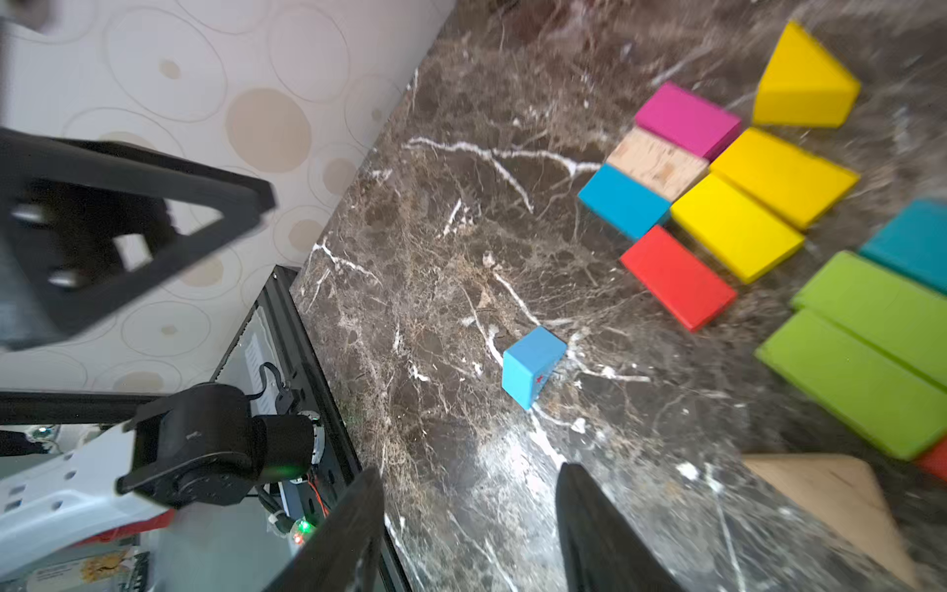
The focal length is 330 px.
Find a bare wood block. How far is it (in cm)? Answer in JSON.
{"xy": [646, 157], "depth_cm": 23.3}
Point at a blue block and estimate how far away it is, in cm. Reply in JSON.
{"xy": [530, 358], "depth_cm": 23.7}
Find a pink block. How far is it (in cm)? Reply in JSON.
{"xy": [682, 118], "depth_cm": 22.5}
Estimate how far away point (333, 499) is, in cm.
33.1
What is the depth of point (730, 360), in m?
0.189
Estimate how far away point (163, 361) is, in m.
0.544
